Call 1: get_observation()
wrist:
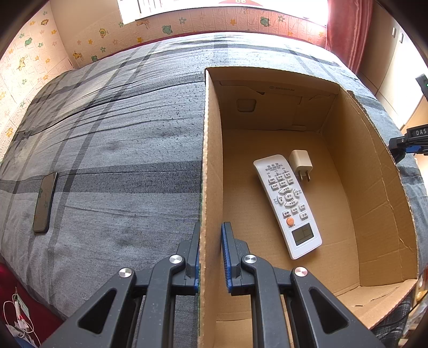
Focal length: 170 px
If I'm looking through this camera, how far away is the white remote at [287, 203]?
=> 7.1 in
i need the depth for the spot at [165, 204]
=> 8.4 in
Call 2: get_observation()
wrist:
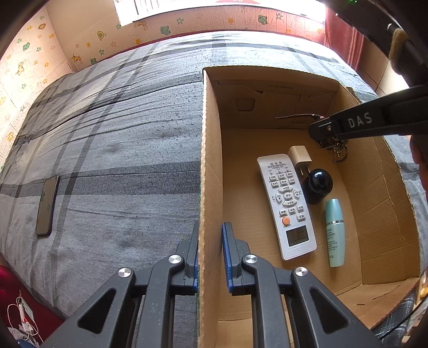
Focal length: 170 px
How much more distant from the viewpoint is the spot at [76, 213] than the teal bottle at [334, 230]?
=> 2.7 in
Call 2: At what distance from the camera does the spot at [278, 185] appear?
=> 7.4 in
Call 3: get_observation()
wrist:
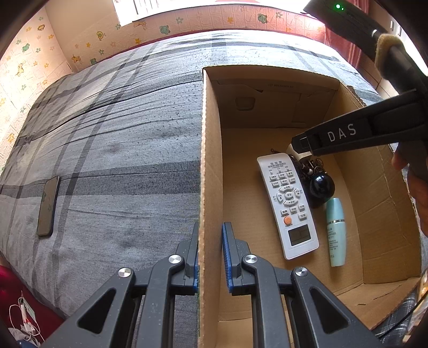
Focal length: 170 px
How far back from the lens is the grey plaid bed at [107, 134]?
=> 12.2 in
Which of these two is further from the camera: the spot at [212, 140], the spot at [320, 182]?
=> The spot at [320, 182]
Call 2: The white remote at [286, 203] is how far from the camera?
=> 7.0 in
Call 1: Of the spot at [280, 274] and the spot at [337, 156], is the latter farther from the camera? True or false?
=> True
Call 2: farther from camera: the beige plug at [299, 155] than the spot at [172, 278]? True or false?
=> True
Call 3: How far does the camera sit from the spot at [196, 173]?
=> 9.2 in
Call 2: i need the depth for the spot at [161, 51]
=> 19.9 in
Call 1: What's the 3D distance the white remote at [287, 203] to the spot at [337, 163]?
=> 5.5 in
